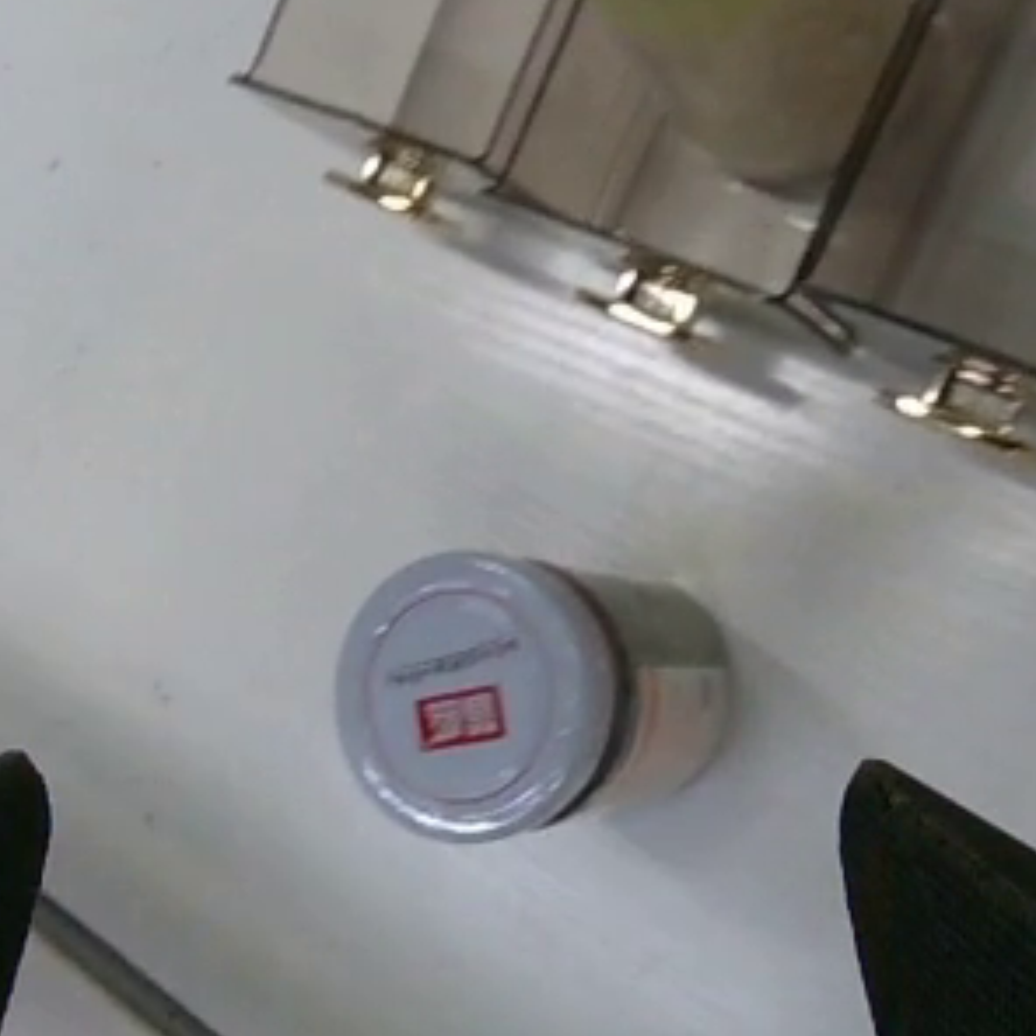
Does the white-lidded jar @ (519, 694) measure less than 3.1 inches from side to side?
yes
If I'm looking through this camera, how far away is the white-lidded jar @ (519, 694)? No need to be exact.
11 inches
